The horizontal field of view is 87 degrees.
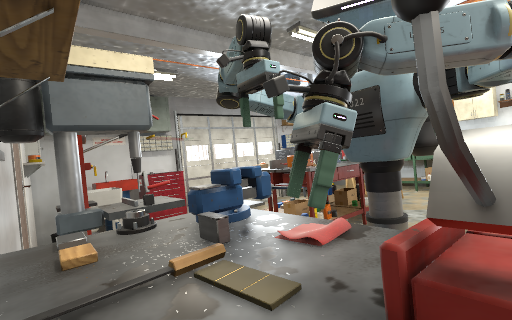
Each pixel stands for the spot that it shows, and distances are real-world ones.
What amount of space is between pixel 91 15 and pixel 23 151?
191.4 centimetres

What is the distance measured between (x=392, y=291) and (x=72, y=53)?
126.3cm

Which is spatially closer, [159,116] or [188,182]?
[159,116]

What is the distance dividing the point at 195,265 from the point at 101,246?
33.7 cm

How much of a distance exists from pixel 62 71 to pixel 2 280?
2.032 feet

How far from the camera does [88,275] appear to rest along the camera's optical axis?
0.471 metres

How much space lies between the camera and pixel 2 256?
64.6 centimetres

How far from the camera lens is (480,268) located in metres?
0.237

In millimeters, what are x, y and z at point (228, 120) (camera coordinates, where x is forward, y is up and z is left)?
(6051, 887, 618)

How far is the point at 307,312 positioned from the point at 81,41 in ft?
11.102

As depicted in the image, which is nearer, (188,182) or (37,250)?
(37,250)

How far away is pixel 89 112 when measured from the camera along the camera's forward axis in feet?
3.524

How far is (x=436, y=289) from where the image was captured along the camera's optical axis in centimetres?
21.8

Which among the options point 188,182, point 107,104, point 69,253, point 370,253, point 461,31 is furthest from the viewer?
point 188,182

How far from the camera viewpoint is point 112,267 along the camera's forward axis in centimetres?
49.9

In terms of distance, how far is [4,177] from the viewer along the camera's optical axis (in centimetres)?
138.5

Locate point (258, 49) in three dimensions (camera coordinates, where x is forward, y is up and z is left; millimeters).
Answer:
(618, 254, -6)

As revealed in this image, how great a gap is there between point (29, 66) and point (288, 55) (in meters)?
3.206

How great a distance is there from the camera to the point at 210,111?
583.0cm

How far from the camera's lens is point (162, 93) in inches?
198.15

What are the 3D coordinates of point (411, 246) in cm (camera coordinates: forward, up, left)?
(24.9, -8.0, -14.4)

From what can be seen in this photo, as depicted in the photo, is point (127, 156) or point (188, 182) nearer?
point (127, 156)

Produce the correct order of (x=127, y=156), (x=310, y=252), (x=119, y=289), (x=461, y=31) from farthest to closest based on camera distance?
(x=127, y=156) > (x=310, y=252) > (x=119, y=289) > (x=461, y=31)
